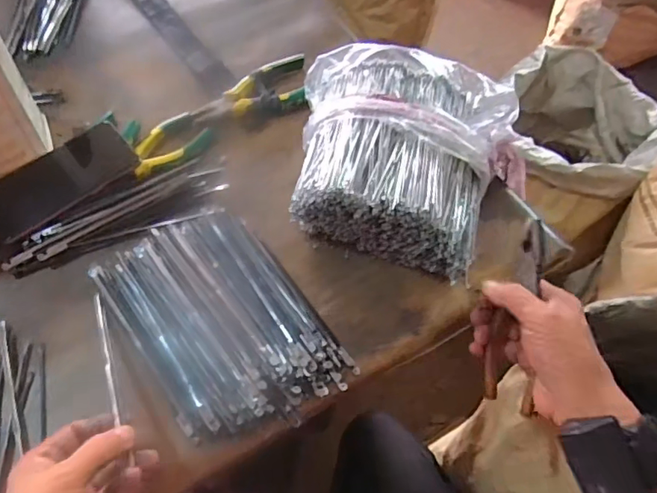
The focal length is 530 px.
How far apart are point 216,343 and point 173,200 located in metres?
0.172

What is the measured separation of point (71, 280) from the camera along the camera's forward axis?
0.485 metres

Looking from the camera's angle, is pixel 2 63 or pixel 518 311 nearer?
pixel 518 311

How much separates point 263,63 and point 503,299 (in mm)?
398

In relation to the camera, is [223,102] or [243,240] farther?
[223,102]

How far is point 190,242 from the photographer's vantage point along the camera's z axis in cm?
49.9

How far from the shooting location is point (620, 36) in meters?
1.632

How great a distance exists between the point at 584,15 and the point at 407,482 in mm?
1508

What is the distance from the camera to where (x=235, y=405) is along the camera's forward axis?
0.415 m

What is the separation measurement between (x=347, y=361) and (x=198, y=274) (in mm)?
154

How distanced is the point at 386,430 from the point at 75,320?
0.377 m

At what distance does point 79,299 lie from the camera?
47.6 centimetres

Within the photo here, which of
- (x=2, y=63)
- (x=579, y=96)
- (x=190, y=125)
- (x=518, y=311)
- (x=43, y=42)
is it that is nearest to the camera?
(x=518, y=311)

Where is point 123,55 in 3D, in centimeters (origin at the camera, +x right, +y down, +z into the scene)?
(-26.1, -24.3, 65.7)

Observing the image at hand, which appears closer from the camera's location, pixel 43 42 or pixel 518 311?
pixel 518 311

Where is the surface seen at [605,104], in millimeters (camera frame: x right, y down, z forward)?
(514, -264, 1032)

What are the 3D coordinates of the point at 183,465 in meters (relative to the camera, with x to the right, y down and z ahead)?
(-0.114, 0.172, 0.408)

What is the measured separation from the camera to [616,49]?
1686 mm

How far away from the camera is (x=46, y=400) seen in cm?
43.0

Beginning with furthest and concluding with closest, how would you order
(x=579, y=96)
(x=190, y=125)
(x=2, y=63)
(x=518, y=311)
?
1. (x=579, y=96)
2. (x=190, y=125)
3. (x=2, y=63)
4. (x=518, y=311)

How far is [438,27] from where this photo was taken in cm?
205.8

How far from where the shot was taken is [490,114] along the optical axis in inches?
21.26

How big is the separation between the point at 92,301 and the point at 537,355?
1.240ft
